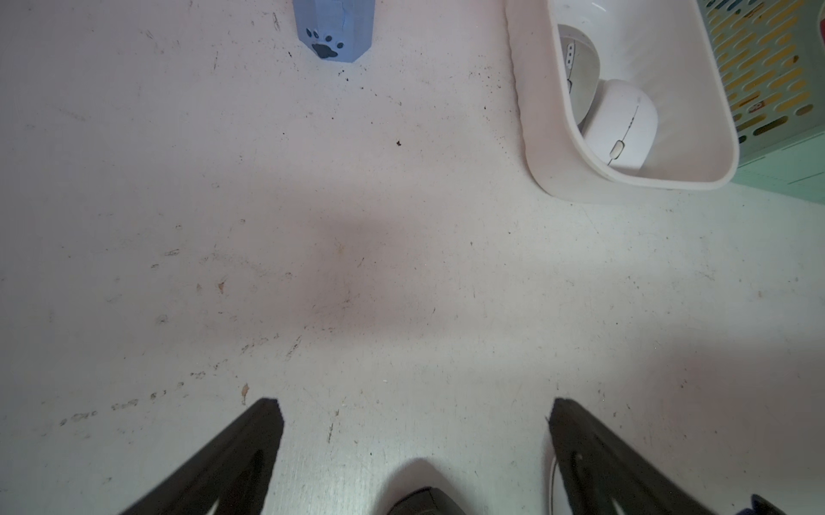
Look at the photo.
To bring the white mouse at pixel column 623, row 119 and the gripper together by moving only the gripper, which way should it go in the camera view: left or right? right
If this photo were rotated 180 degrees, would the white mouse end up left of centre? yes
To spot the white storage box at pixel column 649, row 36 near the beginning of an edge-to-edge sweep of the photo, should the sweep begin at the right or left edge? right
